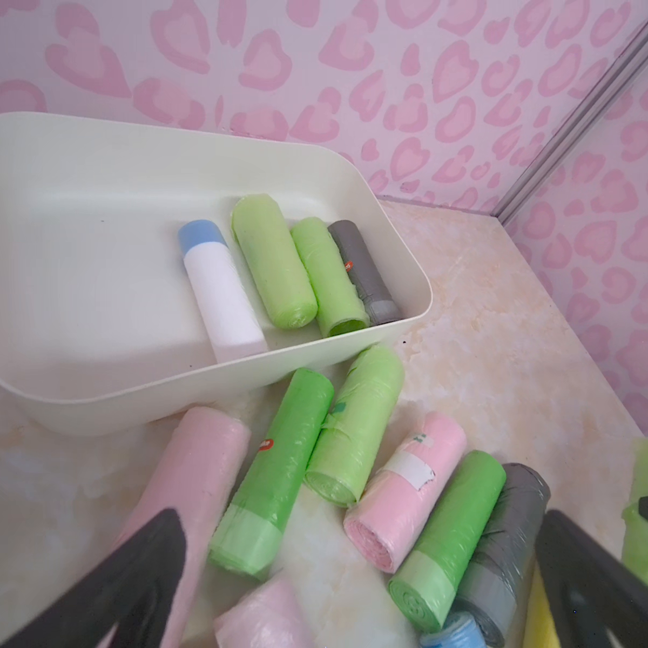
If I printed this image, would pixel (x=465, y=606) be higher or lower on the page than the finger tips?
In the image, pixel (x=465, y=606) appears lower than the finger tips.

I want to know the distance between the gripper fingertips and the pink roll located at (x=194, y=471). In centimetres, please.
Close to 18.3cm.

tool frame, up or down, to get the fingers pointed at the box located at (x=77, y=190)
Shift up.

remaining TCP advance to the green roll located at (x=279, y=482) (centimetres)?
Roughly 12.2cm.

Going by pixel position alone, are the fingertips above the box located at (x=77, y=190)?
No.

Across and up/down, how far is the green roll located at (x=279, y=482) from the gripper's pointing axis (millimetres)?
Shift 57mm left and 125mm down.

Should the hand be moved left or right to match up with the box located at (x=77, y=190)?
Looks like left.

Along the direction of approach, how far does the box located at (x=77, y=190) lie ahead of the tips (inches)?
It's 12.0in.

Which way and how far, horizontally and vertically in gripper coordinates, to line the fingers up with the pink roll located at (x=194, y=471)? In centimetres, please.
Move 10.8cm left and 10.1cm down.

